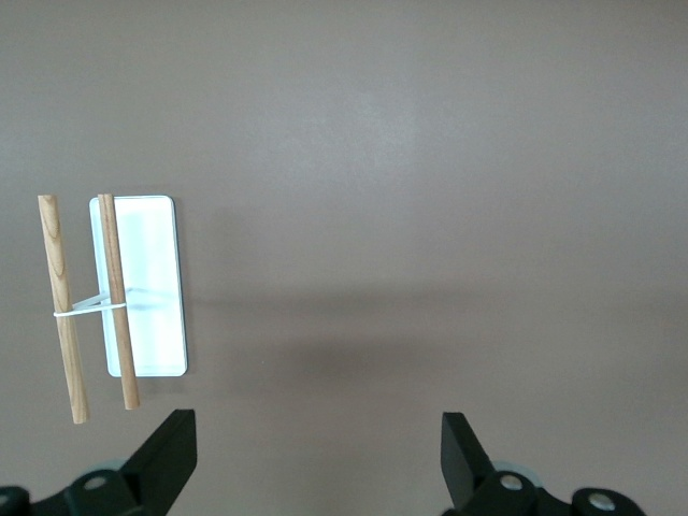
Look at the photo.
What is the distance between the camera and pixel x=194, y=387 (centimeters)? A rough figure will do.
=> 56
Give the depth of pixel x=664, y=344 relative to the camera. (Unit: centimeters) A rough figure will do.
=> 54
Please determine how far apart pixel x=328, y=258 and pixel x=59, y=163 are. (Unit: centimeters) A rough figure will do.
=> 36
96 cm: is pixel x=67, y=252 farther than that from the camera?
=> No
